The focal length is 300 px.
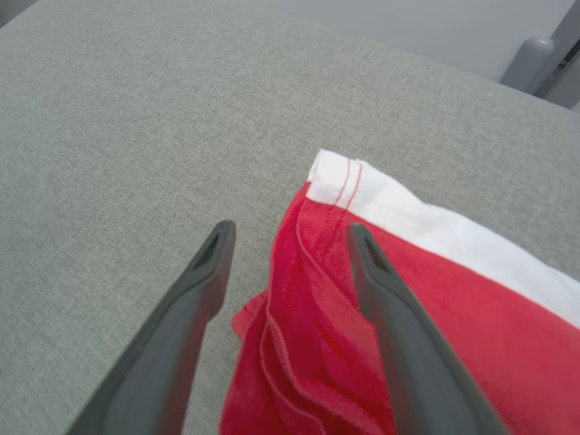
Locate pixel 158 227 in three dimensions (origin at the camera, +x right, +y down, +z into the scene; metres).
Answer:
(-0.082, 0.006, 0.186)

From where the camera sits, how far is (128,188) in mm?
201

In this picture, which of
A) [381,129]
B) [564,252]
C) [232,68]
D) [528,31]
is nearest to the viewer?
[564,252]

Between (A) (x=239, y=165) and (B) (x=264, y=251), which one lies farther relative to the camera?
(A) (x=239, y=165)

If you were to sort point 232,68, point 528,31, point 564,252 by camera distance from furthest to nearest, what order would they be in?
1. point 528,31
2. point 232,68
3. point 564,252

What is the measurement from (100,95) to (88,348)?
0.200m

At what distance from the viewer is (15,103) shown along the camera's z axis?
0.851 feet

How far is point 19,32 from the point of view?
12.53 inches

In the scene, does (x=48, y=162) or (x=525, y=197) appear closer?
(x=525, y=197)

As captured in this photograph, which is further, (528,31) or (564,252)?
(528,31)

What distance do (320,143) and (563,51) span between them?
0.431m

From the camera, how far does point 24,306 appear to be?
0.588 ft

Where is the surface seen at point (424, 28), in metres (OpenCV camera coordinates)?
(0.215, -0.304, 0.461)

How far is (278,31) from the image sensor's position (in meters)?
0.267

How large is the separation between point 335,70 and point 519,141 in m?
0.142

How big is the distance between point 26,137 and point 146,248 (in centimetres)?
16.4

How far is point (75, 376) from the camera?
0.159m

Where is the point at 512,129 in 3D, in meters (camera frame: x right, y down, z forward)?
(0.153, -0.060, 0.197)

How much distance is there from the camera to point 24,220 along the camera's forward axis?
0.203 m

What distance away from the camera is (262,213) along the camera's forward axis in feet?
0.593

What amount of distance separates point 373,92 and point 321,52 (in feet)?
0.210

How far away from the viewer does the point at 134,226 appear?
188 millimetres

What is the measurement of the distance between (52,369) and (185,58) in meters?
0.246
